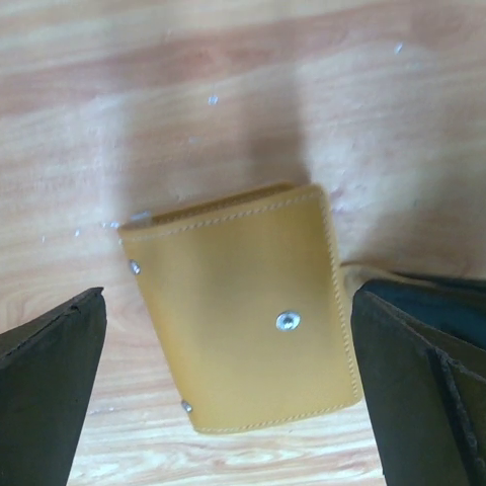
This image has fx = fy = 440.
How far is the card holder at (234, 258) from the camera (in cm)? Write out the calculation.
Physical span ≈ 7.8 cm
Edges: (157, 333), (343, 288)
Span in the image = sqrt((343 - 157)^2 + (333 - 288)^2) = 191 px
Depth = focal length * physical span / span in the image = 440 * 7.8 / 191 = 18.0 cm
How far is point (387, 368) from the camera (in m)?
0.12
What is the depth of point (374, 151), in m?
0.17
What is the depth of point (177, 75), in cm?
15.8
